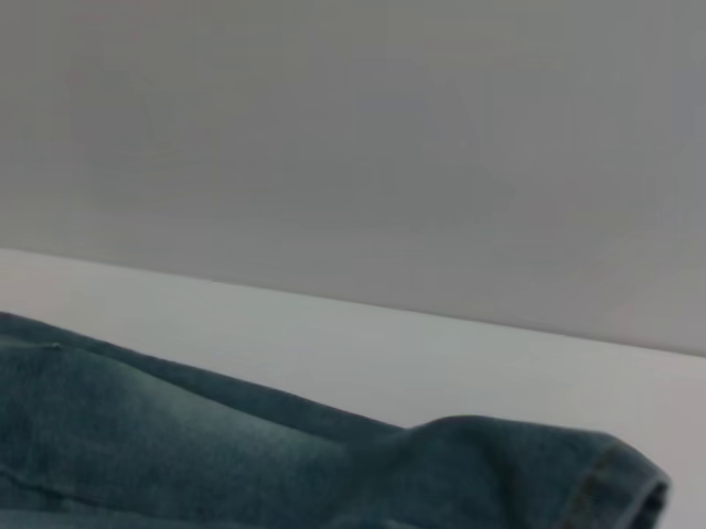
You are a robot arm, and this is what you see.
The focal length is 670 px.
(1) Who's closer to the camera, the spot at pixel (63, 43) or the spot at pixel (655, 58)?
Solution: the spot at pixel (655, 58)
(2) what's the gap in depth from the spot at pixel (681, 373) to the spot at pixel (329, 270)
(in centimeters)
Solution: around 5.9 cm
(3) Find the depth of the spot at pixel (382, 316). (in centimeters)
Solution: around 37.7 cm
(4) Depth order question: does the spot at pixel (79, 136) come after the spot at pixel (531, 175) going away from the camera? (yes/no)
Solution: yes
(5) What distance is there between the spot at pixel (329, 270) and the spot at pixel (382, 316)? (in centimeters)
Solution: around 4.1 cm
